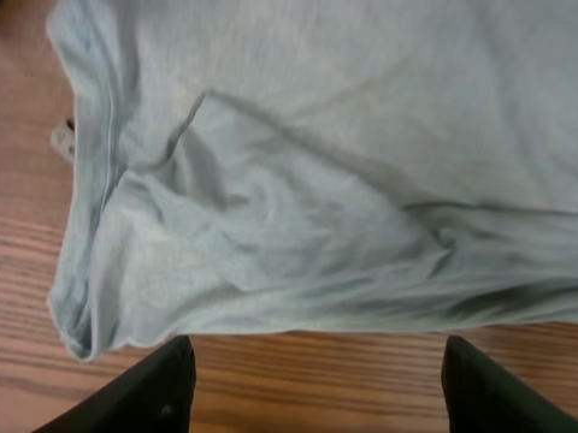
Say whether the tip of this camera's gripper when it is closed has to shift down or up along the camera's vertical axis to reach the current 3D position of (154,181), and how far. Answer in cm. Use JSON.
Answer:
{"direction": "up", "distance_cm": 5.4}

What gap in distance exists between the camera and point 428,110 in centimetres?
23.0

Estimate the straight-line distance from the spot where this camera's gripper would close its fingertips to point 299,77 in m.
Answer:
0.164

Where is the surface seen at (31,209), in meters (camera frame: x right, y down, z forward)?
(-0.141, -0.004, 0.226)

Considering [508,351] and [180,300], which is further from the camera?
[508,351]

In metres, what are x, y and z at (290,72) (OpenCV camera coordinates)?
(0.001, -0.079, 0.215)

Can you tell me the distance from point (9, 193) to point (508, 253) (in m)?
0.317

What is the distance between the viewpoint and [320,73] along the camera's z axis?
217 mm

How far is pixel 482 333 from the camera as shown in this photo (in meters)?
0.296

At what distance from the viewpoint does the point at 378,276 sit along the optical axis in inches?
10.48

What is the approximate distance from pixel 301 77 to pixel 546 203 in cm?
19.3

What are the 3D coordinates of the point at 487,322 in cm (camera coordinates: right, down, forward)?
(15.5, 8.4, 29.3)

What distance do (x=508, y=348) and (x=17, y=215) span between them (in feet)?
1.166

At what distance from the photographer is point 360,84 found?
22.1cm

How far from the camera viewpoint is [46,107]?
0.685 ft

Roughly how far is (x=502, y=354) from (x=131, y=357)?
0.283 meters

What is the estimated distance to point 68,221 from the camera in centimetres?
23.0

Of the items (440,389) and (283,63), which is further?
(440,389)

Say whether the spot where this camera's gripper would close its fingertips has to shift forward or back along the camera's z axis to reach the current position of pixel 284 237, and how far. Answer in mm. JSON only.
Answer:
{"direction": "forward", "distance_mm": 153}

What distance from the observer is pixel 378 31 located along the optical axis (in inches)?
8.35

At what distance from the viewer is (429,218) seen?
25.5 cm

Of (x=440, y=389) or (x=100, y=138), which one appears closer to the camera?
(x=100, y=138)

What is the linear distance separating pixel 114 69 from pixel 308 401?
0.258 meters

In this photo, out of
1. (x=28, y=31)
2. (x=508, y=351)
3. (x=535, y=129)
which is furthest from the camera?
(x=508, y=351)

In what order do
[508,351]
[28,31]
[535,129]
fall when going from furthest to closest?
[508,351], [535,129], [28,31]

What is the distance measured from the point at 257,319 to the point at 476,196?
0.170 m

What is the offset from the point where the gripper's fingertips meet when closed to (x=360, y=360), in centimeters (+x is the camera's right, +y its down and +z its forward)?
(4.7, 7.5, 19.6)
